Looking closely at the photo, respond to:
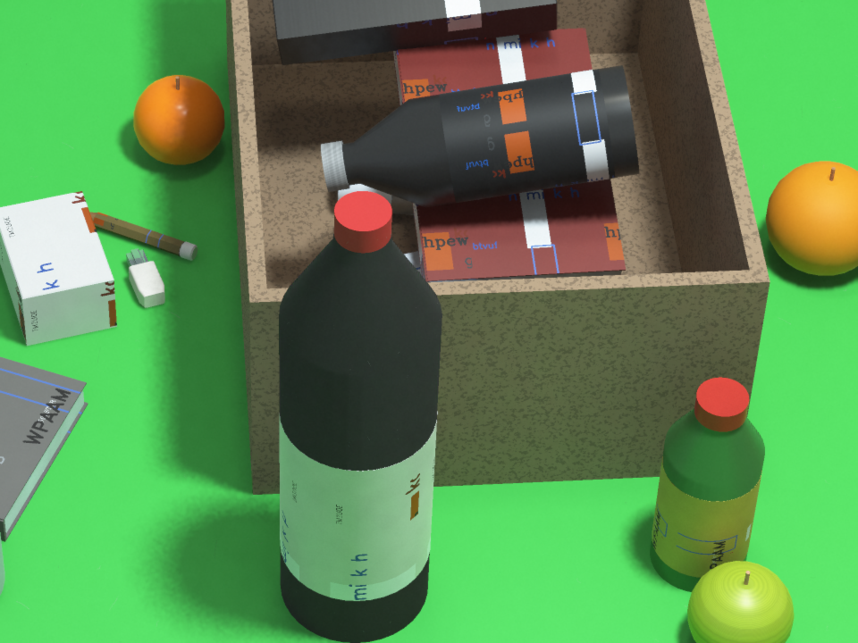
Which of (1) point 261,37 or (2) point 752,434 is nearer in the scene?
(2) point 752,434

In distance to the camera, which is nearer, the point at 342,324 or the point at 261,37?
the point at 342,324

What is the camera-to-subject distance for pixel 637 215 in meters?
1.977

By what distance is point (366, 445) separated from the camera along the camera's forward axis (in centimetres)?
160.0

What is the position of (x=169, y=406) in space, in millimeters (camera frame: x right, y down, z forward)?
(-163, 53, 1849)

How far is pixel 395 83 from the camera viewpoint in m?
2.059

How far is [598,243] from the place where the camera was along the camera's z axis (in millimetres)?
1838

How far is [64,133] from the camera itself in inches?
79.43

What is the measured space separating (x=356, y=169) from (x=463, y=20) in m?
0.133

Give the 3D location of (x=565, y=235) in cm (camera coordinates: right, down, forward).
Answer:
(8.5, -5.4, 183.9)

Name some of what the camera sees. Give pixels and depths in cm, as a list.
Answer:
- pencil (145, 236): 193.9 cm

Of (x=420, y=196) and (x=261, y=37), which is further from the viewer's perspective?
(x=261, y=37)

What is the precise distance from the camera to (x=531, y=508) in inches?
70.94

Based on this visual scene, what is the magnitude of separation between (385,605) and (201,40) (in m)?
0.543

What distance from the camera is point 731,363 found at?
1.752 meters

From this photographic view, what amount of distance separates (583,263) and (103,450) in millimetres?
319

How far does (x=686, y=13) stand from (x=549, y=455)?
305mm

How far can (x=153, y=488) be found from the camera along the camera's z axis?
1.803 m
